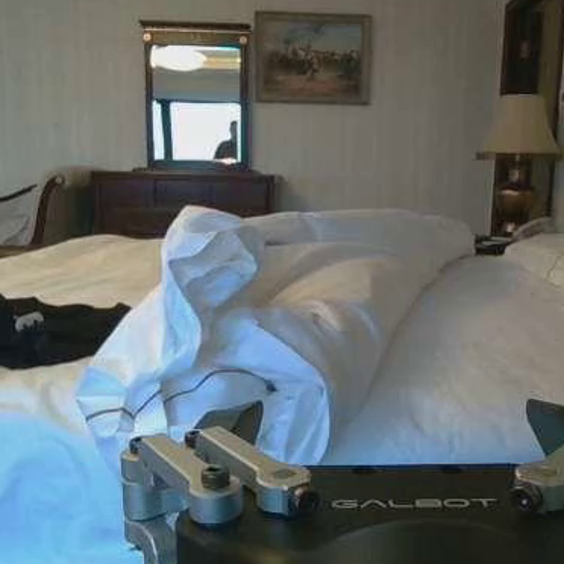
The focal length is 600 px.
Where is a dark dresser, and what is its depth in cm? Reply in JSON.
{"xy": [137, 203], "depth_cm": 381.0}
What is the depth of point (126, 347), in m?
0.747
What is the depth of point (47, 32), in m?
4.053
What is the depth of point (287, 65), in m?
4.160
